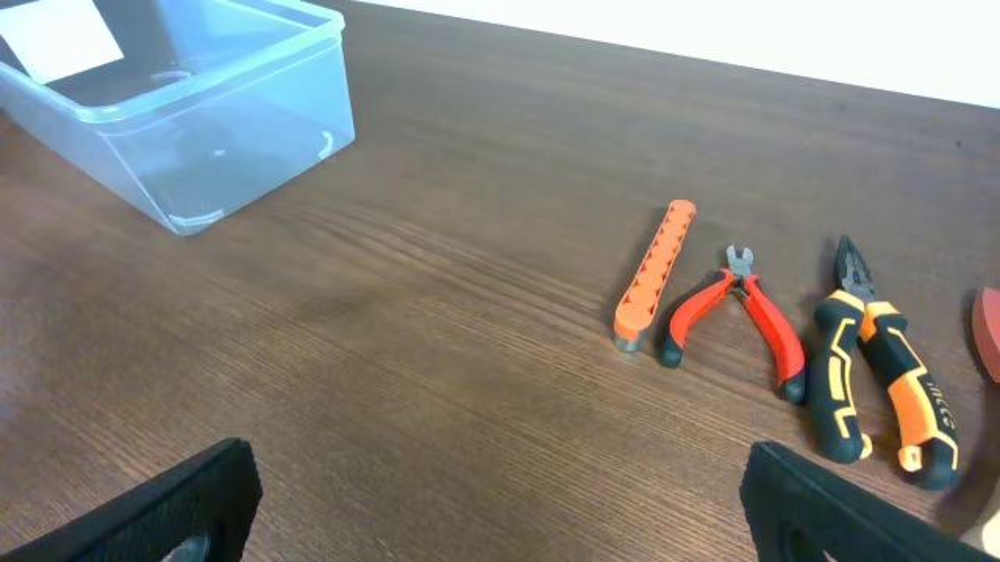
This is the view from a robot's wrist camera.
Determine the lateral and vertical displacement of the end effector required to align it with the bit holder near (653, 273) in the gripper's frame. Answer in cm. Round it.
It's 9cm to the right and 5cm down in the gripper's frame.
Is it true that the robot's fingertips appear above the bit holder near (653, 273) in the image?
No.
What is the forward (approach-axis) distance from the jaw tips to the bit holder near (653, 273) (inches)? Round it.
That'd be 8in.
